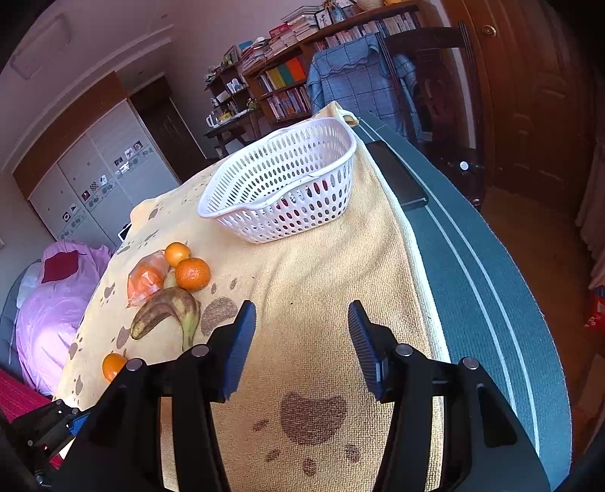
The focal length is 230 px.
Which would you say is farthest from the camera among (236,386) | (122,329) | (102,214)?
(102,214)

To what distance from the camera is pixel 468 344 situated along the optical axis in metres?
0.11

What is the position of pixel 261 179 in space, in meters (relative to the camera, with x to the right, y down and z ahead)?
(-0.056, -0.098, 0.321)

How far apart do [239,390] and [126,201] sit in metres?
3.93

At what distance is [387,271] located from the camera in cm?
16.4

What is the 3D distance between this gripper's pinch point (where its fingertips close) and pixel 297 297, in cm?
5.6

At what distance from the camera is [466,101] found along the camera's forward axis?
80.9 cm

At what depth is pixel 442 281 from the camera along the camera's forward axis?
147 millimetres

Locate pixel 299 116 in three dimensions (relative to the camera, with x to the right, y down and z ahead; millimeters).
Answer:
(-5, -1027, 1613)

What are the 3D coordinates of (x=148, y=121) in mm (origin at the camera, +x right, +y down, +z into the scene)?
(-3177, -2664, 3588)

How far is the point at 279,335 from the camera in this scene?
0.17 m

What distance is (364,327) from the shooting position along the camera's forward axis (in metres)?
0.09

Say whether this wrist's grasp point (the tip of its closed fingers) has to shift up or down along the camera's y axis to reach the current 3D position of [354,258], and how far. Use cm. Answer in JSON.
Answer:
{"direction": "up", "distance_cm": 2.8}

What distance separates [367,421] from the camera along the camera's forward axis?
0.334 ft

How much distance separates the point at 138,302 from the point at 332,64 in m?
1.23

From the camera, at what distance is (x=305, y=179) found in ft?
0.54

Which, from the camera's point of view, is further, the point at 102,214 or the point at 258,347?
the point at 102,214

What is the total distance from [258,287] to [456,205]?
0.677 ft

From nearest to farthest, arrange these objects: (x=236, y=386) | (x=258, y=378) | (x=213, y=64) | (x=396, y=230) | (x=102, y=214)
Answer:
(x=236, y=386) → (x=258, y=378) → (x=396, y=230) → (x=213, y=64) → (x=102, y=214)

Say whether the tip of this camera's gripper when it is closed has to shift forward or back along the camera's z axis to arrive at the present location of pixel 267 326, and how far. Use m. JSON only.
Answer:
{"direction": "forward", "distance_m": 0.047}

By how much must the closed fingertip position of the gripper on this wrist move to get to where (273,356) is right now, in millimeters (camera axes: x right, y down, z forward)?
(-20, 42, 27)

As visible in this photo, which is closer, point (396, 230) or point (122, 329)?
point (396, 230)

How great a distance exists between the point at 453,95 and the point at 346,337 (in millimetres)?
1007

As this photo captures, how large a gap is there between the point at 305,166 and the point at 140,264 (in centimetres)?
26.3

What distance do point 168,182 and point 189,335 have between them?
12.475 ft

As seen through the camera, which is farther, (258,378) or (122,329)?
(122,329)

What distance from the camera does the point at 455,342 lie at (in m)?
0.11
